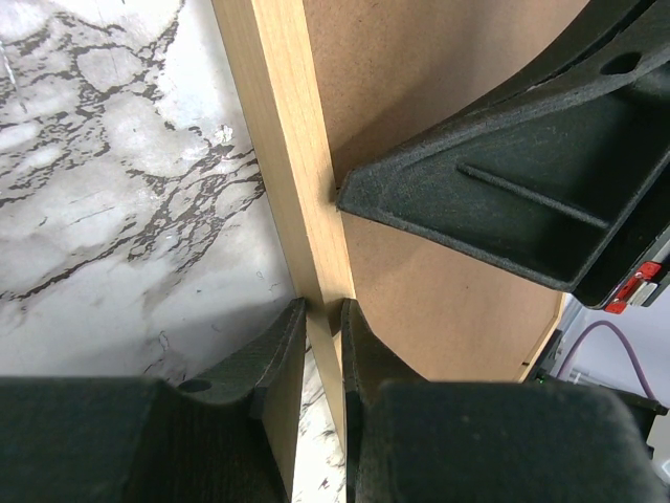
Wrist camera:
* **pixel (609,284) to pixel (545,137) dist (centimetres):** 5.0
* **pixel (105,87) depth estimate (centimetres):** 8.3
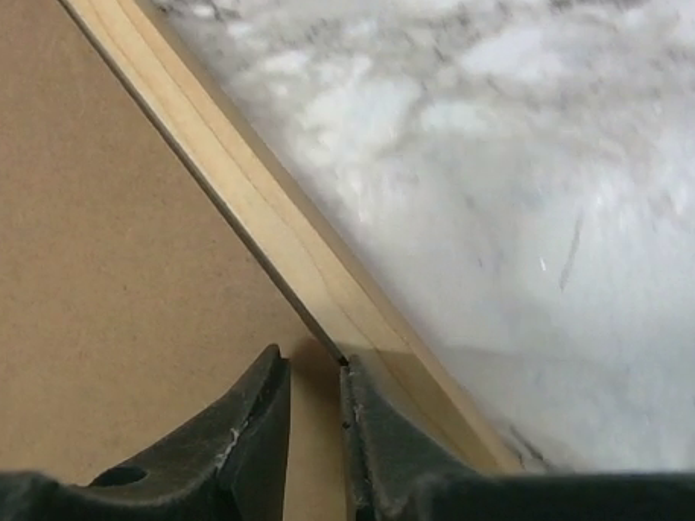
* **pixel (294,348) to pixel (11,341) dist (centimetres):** 9.5
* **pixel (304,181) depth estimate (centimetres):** 16.8
